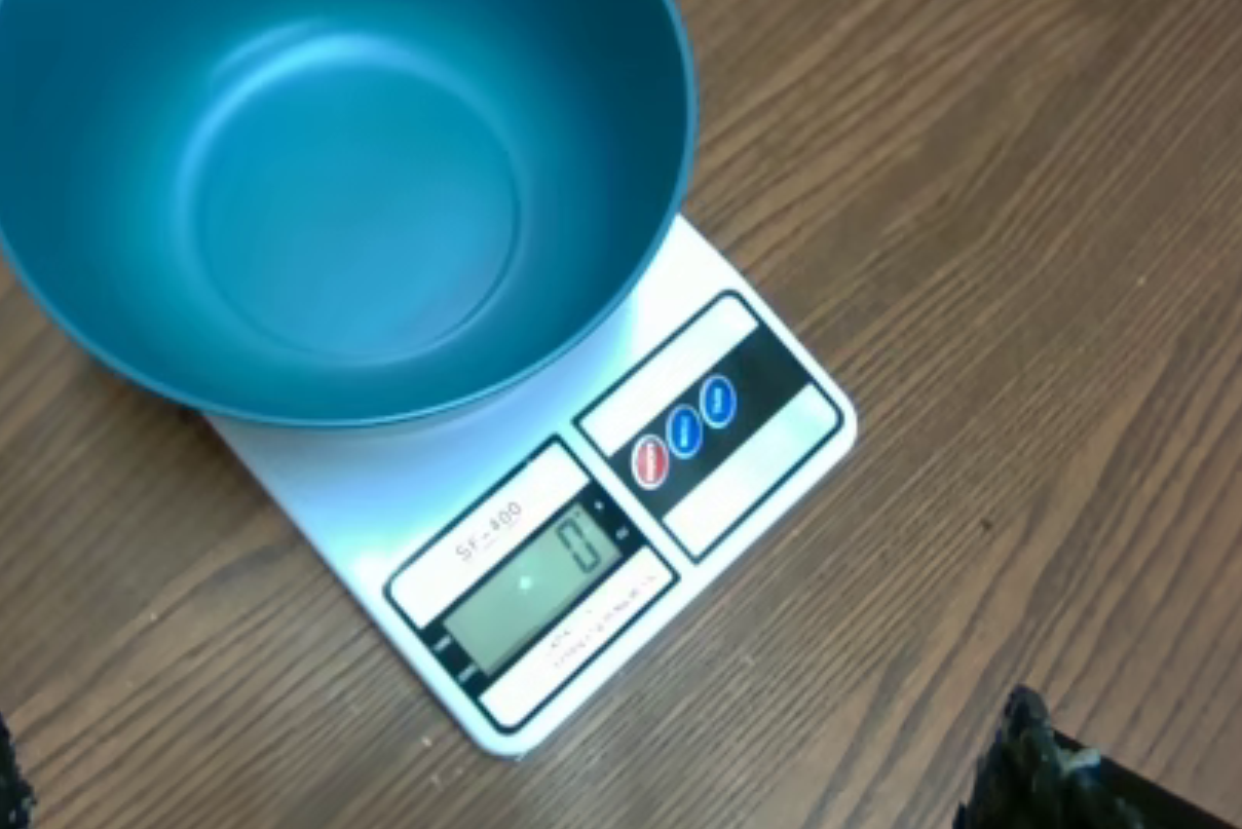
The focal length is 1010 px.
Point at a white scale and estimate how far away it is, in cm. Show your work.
Location: (531, 519)
Edge pixels: (357, 597), (741, 277)
Size in the image = √((741 - 357)² + (597 - 277)²) = 500 px
True size ≈ 15.1 cm
Depth = focal length × true size / size in the image = 1010 × 15.1 / 500 = 30.5 cm
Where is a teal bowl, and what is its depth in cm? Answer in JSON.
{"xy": [334, 87], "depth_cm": 31.2}
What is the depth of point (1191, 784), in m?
0.30
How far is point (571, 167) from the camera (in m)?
0.30
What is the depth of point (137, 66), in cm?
28.0
